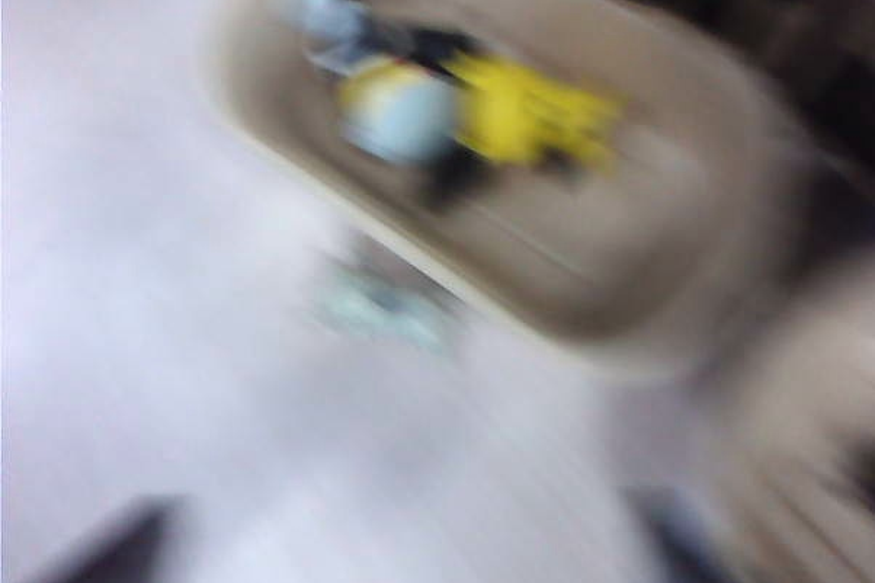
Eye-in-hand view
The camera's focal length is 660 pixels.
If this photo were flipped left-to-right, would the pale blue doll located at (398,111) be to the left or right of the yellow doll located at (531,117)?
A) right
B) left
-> A) right
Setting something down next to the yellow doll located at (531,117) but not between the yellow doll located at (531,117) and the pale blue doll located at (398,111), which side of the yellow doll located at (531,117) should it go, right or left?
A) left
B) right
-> B) right
